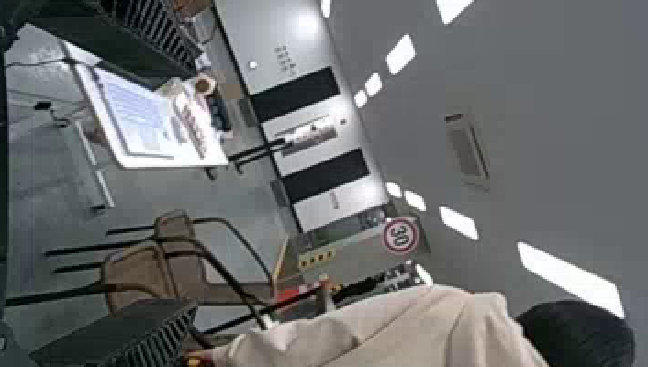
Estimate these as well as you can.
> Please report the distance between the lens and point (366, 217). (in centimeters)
Somewhere near 946.0 centimeters.
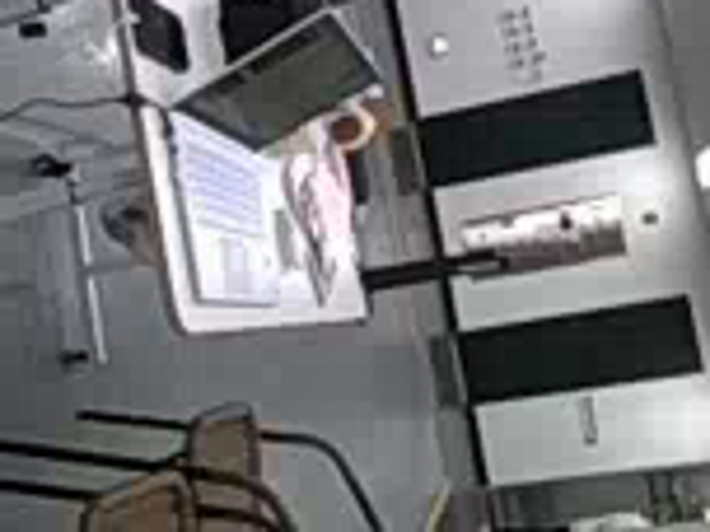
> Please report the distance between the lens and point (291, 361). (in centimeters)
Somewhere near 451.7 centimeters.
